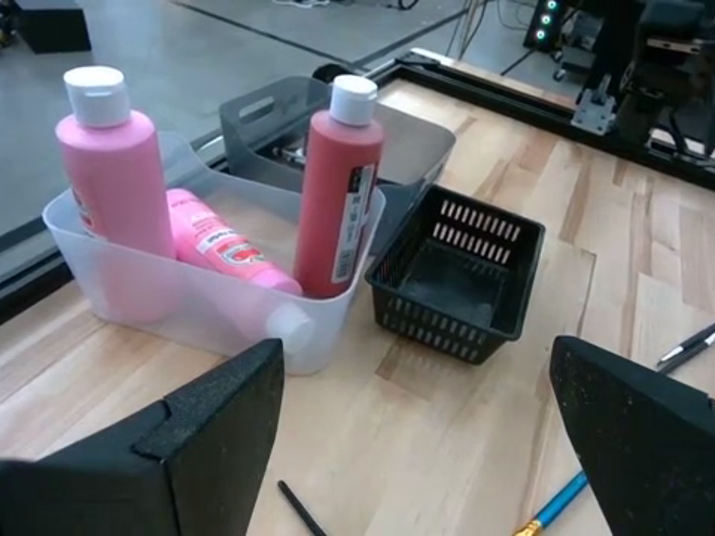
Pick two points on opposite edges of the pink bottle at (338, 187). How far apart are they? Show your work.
True size ~ 4.4 cm
Edges: (304, 181), (369, 193)
Size in pixels = sqrt((369 - 304)**2 + (193 - 181)**2) = 66 px
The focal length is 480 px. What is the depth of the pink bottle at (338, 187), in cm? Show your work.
Depth = focal length * true size / size in pixels = 480 * 4.4 / 66 = 32.0 cm
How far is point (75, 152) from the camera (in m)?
0.246
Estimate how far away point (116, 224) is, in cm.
27.8
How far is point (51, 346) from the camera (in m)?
0.314
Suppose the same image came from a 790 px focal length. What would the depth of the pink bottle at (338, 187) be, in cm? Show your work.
Depth = focal length * true size / size in pixels = 790 * 4.4 / 66 = 52.7 cm
